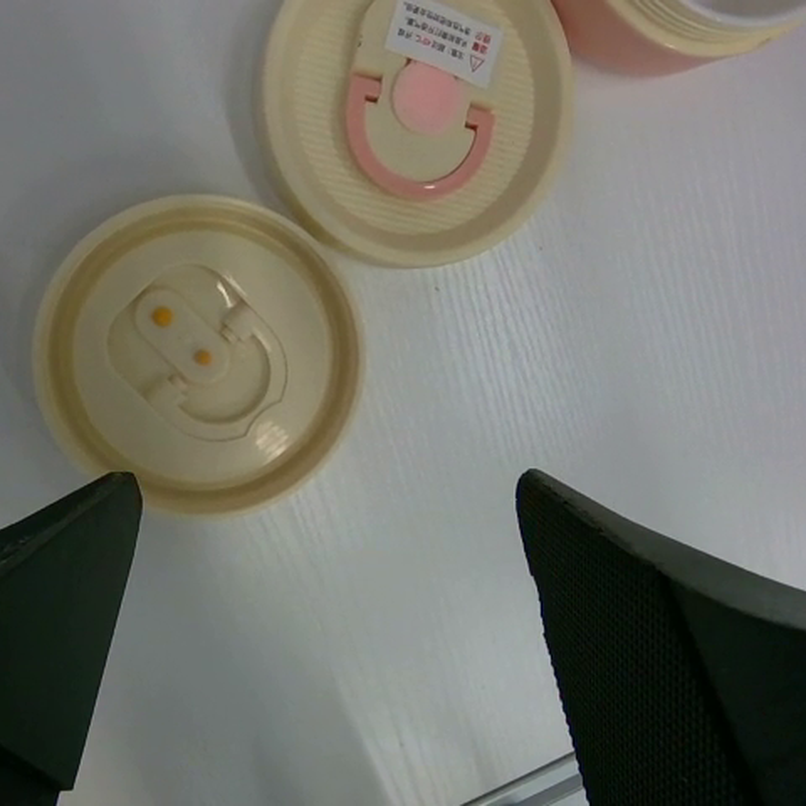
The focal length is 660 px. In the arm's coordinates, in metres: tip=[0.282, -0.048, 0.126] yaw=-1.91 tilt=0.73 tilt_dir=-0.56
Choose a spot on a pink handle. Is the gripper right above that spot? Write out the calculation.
Pink handle: at (366, 91)
Where the gripper would land: (271, 411)
Gap right in the picture ≈ 0.033 m
Gap up in the picture ≈ 0.113 m
Picture right, in the arm's axes = (cos(yaw), sin(yaw)) = (cos(-1.91), sin(-1.91)) = (-0.333, -0.943)
Picture up, in the arm's axes = (-sin(yaw), cos(yaw)) = (0.943, -0.333)
Move = gap right × picture right + gap up × picture up = 0.033 × (-0.333, -0.943) + 0.113 × (0.943, -0.333) = (0.096, -0.069) m
Goal = tip + move = (0.282, -0.048) + (0.096, -0.069) = (0.378, -0.117) m
Distance to move = √(0.096² + (-0.069)²) = 0.118 m
Lined up (within 0.02 m)? 0.118 ≥ 0.02, so no
